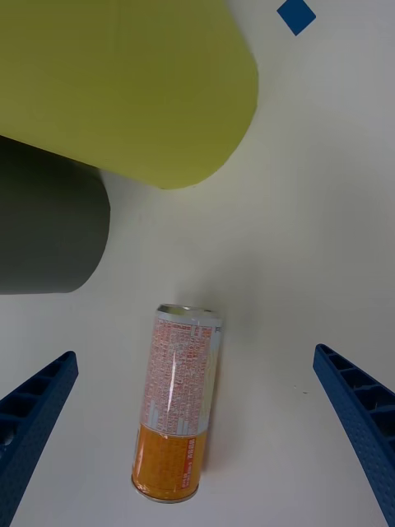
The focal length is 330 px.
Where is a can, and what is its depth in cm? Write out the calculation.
Location: (170, 441)
Edge pixels: (161, 502), (191, 307)
Apparent span = √((191 − 161)² + (502 − 307)²) = 197 px
Actual span ≈ 13.5 cm
Depth = focal length × actual span / apparent span = 330 × 13.5 / 197 = 22.6 cm
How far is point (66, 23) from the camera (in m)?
0.141
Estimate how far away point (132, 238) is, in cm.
34.3
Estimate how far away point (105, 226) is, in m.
0.363
